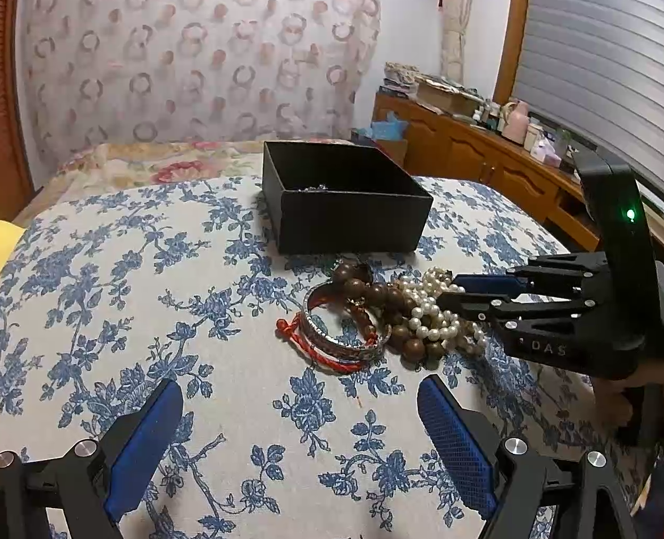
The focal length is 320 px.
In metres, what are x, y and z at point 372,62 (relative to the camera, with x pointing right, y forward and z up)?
(0.322, 1.984, 1.493)

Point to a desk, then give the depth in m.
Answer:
(207, 335), 0.182 m

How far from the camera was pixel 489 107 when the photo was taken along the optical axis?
1642mm

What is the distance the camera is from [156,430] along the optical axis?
3.16 inches

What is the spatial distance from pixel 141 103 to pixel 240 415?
2087 mm

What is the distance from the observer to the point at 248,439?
0.136 meters

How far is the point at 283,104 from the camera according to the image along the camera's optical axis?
76.44 inches

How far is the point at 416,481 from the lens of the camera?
131mm

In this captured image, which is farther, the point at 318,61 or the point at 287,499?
the point at 318,61

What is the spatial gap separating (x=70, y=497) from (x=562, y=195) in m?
1.540

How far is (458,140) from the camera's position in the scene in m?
1.564

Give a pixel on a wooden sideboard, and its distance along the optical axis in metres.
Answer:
(475, 151), 1.478 metres

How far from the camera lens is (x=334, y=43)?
176.8cm

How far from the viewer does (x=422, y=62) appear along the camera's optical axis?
6.723 ft

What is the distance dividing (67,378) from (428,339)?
22.3 cm

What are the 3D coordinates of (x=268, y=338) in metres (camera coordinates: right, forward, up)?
(-0.038, 0.189, -0.041)

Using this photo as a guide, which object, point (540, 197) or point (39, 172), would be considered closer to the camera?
point (540, 197)

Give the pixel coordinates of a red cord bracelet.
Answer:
[318, 351]

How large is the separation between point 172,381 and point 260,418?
64 mm

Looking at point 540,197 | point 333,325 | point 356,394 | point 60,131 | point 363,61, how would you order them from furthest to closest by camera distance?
point 363,61 > point 60,131 > point 540,197 > point 333,325 > point 356,394
